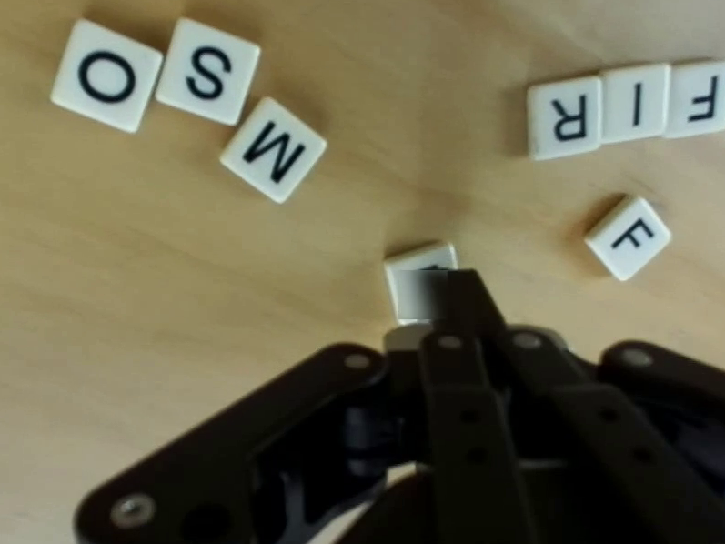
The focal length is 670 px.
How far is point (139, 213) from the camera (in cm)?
15.8
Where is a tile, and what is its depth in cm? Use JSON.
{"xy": [108, 70], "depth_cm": 14.2}
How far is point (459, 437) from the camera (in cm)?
9.3
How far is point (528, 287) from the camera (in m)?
0.19
